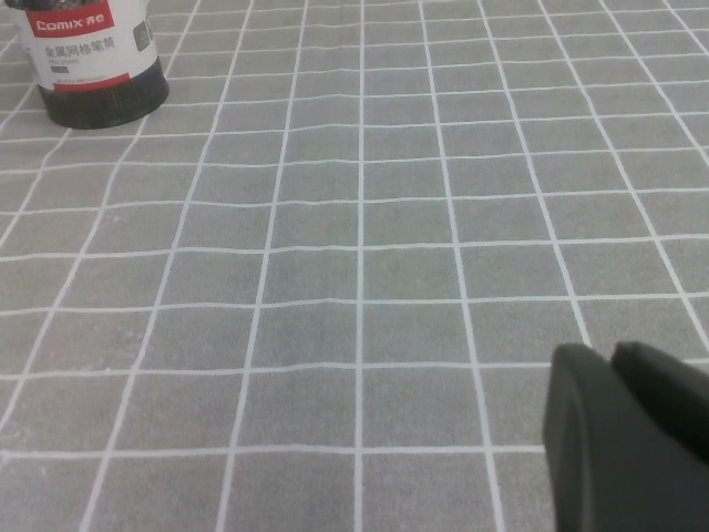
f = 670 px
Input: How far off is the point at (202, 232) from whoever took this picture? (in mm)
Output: 356mm
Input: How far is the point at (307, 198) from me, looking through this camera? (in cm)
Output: 37cm
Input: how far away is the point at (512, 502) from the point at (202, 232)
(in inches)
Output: 8in
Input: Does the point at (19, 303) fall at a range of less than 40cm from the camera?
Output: yes
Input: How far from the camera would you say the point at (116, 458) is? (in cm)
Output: 26cm
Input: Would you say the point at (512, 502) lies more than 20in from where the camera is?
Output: no
